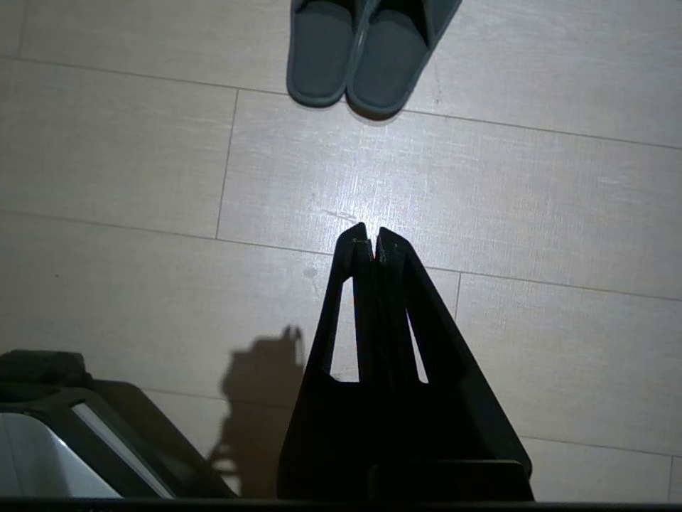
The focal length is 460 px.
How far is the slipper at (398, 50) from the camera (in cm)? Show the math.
Physical size ≈ 9.4 cm
Endpoints: (360, 29), (425, 65)
Size in pixels = √((425 − 360)² + (65 − 29)²) = 74 px
Distance from the camera = focal length × physical size ÷ size in pixels = 460 × 9.4 ÷ 74 = 58.4 cm
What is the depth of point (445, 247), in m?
0.589
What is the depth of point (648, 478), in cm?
58.0
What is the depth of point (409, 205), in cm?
59.0
